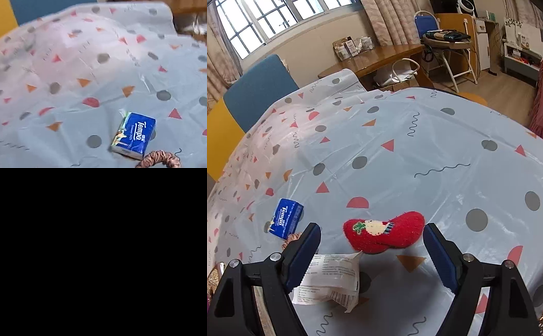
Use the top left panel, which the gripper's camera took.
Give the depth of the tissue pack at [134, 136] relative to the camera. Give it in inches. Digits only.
11.4

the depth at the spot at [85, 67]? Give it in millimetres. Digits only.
449

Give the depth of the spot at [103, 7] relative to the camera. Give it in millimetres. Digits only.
672

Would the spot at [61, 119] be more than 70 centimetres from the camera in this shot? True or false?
False

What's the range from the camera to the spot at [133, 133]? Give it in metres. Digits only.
0.293

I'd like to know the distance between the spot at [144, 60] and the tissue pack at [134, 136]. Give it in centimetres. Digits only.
22.5

